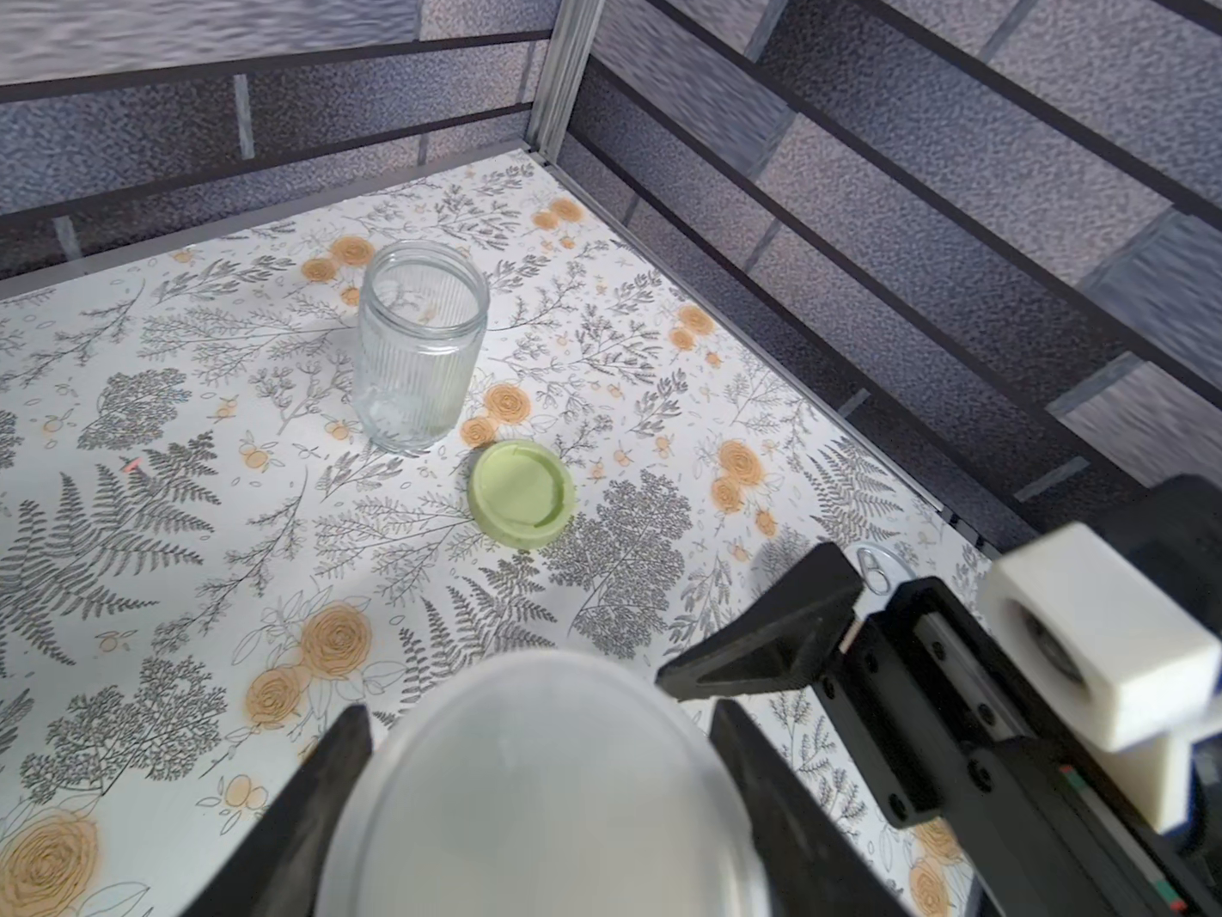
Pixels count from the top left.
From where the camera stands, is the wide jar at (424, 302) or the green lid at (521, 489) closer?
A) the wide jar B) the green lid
A
